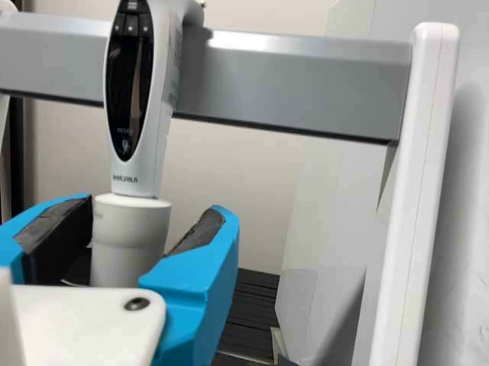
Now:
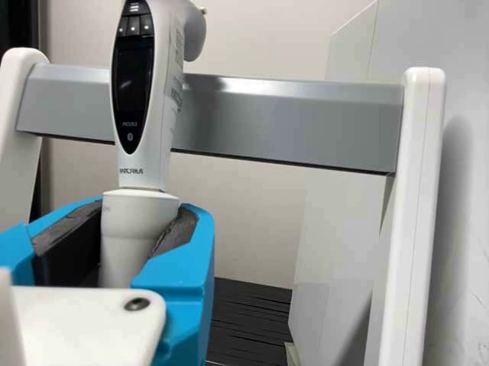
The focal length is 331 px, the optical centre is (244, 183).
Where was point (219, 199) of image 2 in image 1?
[209, 183]
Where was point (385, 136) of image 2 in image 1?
[389, 99]
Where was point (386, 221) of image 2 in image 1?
[385, 194]
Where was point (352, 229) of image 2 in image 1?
[345, 211]
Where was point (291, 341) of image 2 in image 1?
[277, 326]
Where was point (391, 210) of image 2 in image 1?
[392, 180]
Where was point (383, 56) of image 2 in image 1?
[386, 26]
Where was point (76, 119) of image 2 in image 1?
[46, 73]
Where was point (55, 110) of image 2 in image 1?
[24, 63]
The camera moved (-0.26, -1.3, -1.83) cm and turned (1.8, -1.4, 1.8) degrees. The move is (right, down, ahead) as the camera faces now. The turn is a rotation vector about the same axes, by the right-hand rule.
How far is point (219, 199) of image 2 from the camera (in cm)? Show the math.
Same point in image 1: (209, 183)
Lens distortion: small
Corrected for the turn = (209, 183) rotated by (-1.8, 1.4, -1.8) degrees = (217, 194)
Disparity in y = 194 - 199 = -5 px, too small to triangulate
Estimated depth ≈ 93.9 cm
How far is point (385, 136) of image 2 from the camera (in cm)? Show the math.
Same point in image 1: (389, 99)
Lens distortion: small
Corrected for the turn = (389, 99) rotated by (-1.8, 1.4, -1.8) degrees = (395, 104)
Disparity in y = 104 - 136 = -32 px
Pixels from centre = 104 - 183 = -79 px
Depth = (focal length × move down - pixels from centre × move ahead) / disparity = (331 × (-1.3) - (-79) × (-1.83)) / (-32) = (-430.3 - 144.57) / (-32) = -574.87 / (-32) = 18.0 cm
